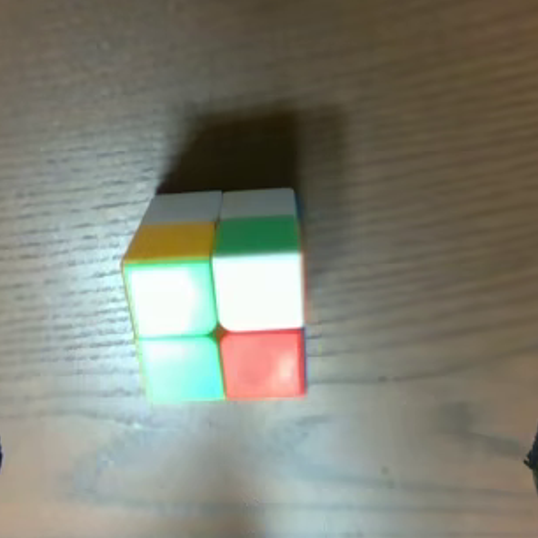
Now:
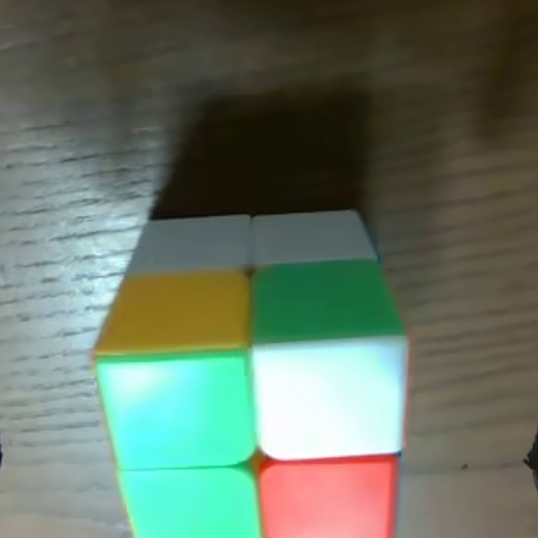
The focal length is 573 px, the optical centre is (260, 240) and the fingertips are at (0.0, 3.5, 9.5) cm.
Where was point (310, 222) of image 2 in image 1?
[260, 195]
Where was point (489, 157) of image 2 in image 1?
[379, 153]
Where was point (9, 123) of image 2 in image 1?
[66, 132]
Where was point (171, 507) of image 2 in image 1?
[168, 365]
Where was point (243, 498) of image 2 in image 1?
[211, 359]
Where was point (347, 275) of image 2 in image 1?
[275, 222]
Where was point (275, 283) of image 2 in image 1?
[230, 227]
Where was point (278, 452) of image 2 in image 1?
[230, 326]
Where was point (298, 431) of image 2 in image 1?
[240, 311]
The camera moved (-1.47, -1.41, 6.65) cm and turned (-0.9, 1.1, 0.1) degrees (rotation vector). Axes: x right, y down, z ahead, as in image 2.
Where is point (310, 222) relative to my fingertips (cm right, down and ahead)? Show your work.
In image 1: (260, 195)
Lens distortion: small
With the camera's turn undone = (260, 195) rotated by (0.9, -1.1, -0.1) degrees = (249, 186)
Parallax in x = 249 - 310 = -61 px
Pixels from centre = 249 - 260 = -11 px
Depth = (focal length * move right - pixels from centre * move ahead) / parallax = (573 * (-1.47) - (-11) * 6.65) / (-61) = (-842.31 - (-73.15)) / (-61) = -769.16 / (-61) = 12.6 cm
Right of the camera = (x - centre x) * depth / focal length = (310 - 260) * 12.6 / 573 = 1.1 cm
Down from the camera = (y - centre y) * depth / focal length = (222 - 240) * 12.6 / 573 = -0.4 cm
From the fingertips = (right, down, depth) - fingertips = (1.1, -0.4, 12.6) - (0.0, 3.5, 9.5) = (1.1, -3.9, 3.1) cm
Between the fingers? no
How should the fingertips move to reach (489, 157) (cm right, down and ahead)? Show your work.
In image 1: (379, 153)
Lens distortion: small
With the camera's turn undone = (379, 153) rotated by (0.9, -1.1, -0.1) degrees = (368, 144)
Parallax in x = 368 - 489 = -121 px
Pixels from centre = 368 - 260 = 108 px
Depth = (focal length * move right - pixels from centre * move ahead) / parallax = (573 * (-1.47) - 108 * 6.65) / (-121) = (-842.31 - 718.2) / (-121) = -1560.51 / (-121) = 12.9 cm
Right of the camera = (x - centre x) * depth / focal length = (489 - 260) * 12.9 / 573 = 5.2 cm
Down from the camera = (y - centre y) * depth / focal length = (157 - 240) * 12.9 / 573 = -1.9 cm
From the fingertips = (right, down, depth) - fingertips = (5.2, -1.9, 12.9) - (0.0, 3.5, 9.5) = (5.2, -5.4, 3.4) cm
Between the fingers? no
